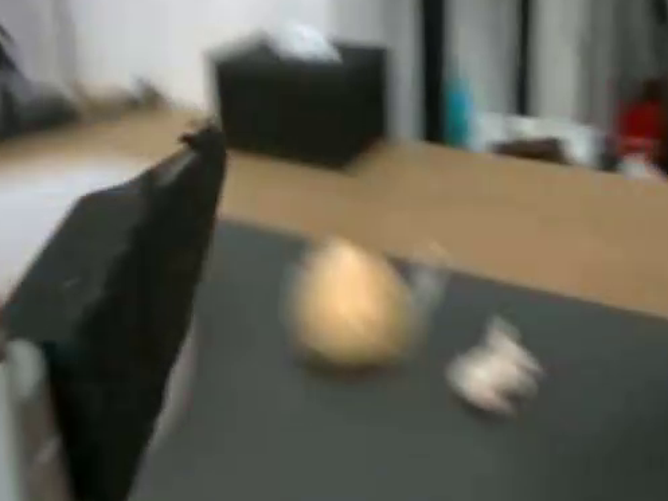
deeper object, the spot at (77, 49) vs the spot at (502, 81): The spot at (502, 81).
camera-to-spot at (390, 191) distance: 0.743m.
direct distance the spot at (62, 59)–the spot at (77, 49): 0.028m.
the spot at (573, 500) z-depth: 0.369m.
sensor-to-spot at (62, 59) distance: 1.164m.
